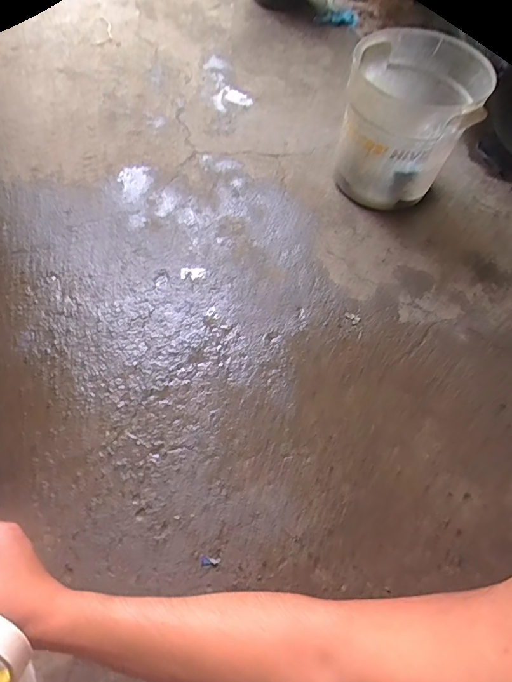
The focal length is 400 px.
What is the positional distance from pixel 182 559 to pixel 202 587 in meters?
0.06

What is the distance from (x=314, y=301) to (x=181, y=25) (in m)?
1.21

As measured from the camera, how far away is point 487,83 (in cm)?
85.5

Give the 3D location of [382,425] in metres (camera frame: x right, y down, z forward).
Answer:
(0.251, 0.168, 0.797)

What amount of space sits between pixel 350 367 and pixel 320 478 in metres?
0.24

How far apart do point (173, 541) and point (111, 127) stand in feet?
3.64

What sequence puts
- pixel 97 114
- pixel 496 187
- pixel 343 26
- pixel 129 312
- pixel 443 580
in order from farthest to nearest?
pixel 343 26 → pixel 97 114 → pixel 496 187 → pixel 129 312 → pixel 443 580

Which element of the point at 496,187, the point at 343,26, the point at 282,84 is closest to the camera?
the point at 496,187

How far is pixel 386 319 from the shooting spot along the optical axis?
0.91 metres

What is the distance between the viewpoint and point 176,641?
0.32 metres

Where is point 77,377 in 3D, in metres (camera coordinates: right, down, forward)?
(-0.362, 0.074, 0.814)

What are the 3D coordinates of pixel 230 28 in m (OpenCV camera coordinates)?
(-0.090, -1.118, 1.430)

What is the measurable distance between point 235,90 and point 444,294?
91.6 centimetres

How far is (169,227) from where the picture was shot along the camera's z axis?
1.00 metres

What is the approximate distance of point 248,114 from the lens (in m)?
1.22

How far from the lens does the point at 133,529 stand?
68.2cm

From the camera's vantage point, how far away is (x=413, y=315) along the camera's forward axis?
92.0 centimetres

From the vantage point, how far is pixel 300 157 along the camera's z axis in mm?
1148

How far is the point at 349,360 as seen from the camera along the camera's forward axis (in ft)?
2.80

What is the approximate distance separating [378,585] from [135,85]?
1.46 meters

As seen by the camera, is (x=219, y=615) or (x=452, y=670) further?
(x=219, y=615)

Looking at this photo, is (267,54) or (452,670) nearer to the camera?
(452,670)

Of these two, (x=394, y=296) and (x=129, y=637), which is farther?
(x=394, y=296)
